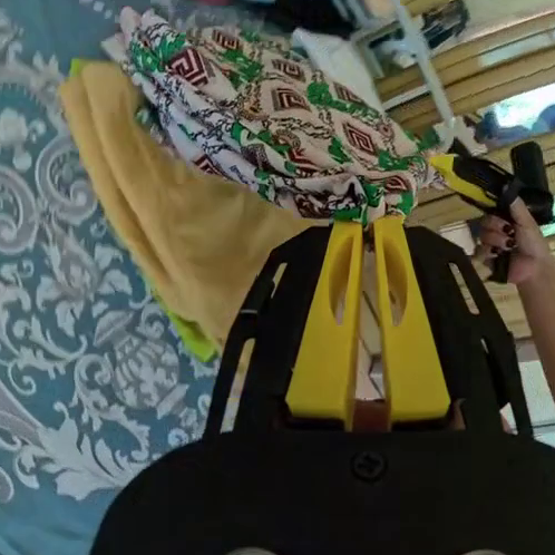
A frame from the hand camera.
Query: Has the point at (x=159, y=392) got more than 6 inches of space between it and the camera? Return a boolean.
Result: True
Query: Kindly provide the distance between the point at (x=497, y=340) and the point at (x=101, y=295). Round it.
Result: 11 inches.
Query: Which is nearer to the camera, would you say: the point at (x=500, y=104) or the point at (x=101, y=295)?
Result: The point at (x=101, y=295).
Query: Say the depth of the point at (x=167, y=274). Round it.
Result: 10 inches.
Query: Give an estimate of the distance between the point at (x=500, y=104) and the point at (x=193, y=255). Round it.
Result: 37 inches.
